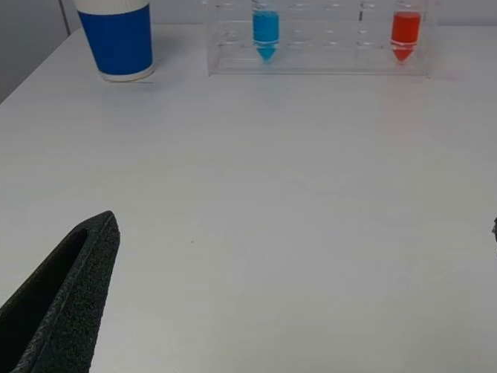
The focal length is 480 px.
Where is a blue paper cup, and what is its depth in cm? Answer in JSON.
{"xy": [126, 53], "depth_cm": 48.7}
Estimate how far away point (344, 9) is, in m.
0.644
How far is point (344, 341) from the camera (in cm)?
25.6
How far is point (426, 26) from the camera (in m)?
0.526
